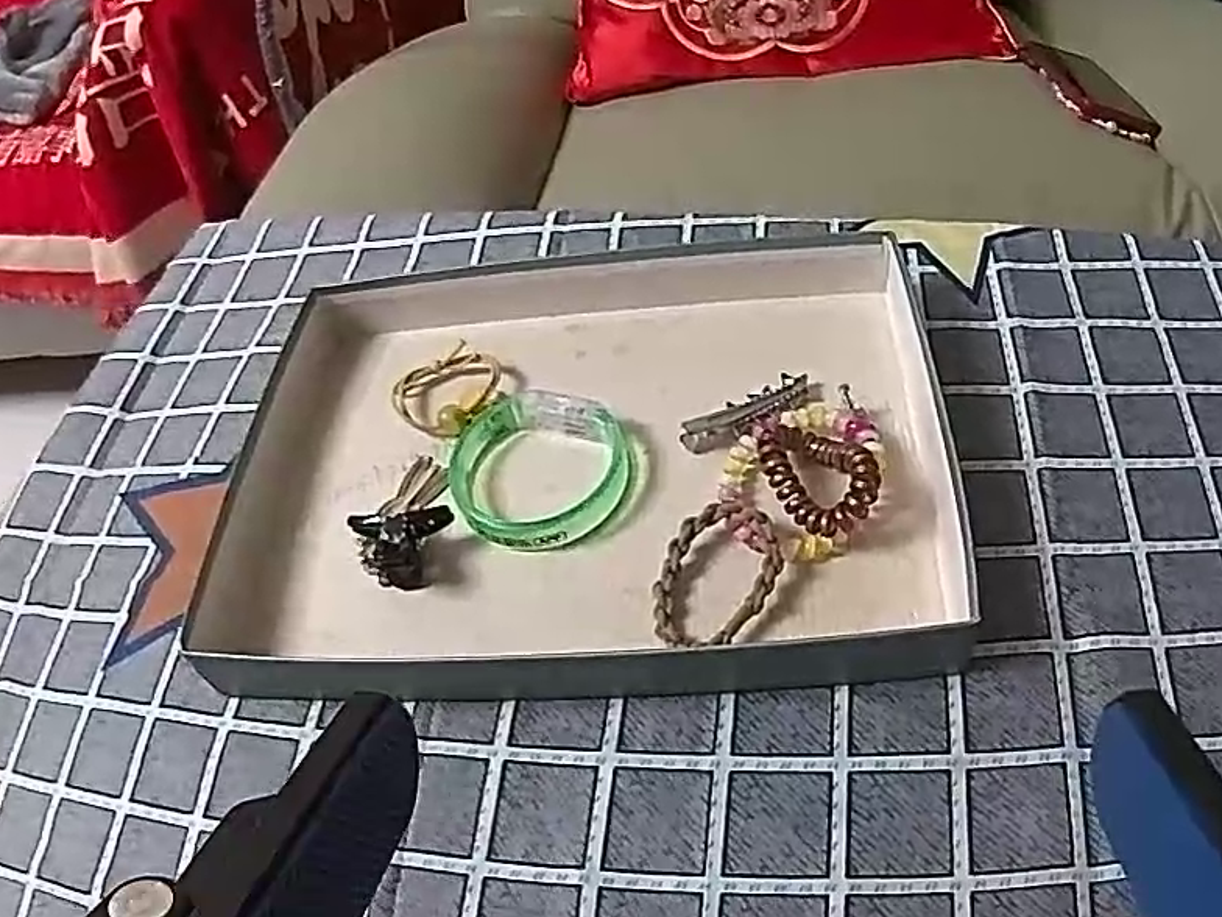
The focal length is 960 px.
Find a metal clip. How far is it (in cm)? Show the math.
Location: (717, 429)
Opposite edges: (683, 443), (816, 386)
Size in the image = sqrt((816 - 683)^2 + (443 - 386)^2) = 145 px
Actual size ≈ 6.3 cm
Depth = focal length * actual size / size in the image = 960 * 6.3 / 145 = 41.7 cm
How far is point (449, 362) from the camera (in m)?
0.430
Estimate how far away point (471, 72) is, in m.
0.814
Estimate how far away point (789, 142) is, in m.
0.727
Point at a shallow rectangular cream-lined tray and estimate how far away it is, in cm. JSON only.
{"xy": [666, 337], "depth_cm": 44.4}
